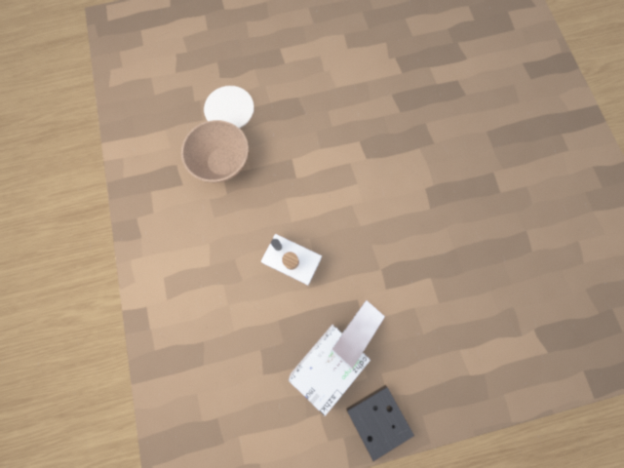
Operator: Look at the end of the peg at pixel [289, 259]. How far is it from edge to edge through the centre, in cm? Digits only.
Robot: 2.7
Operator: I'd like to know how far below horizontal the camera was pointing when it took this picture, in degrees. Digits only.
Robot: 78
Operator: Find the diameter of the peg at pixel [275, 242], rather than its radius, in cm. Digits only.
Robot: 1.5
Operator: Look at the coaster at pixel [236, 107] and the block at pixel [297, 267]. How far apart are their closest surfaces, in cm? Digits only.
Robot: 24.0
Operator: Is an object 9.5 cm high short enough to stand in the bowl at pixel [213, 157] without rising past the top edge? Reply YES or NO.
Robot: NO
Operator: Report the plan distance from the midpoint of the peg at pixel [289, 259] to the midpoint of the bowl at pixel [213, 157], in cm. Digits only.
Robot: 24.8
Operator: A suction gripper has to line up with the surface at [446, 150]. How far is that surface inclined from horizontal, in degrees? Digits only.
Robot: 0
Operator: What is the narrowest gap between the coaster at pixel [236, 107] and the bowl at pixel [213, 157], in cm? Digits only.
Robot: 2.6
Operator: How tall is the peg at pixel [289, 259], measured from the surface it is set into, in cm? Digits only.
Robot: 3.2
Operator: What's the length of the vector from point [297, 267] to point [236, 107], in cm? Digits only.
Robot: 35.6
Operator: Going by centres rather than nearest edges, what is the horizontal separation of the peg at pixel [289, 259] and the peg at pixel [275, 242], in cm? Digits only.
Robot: 3.6
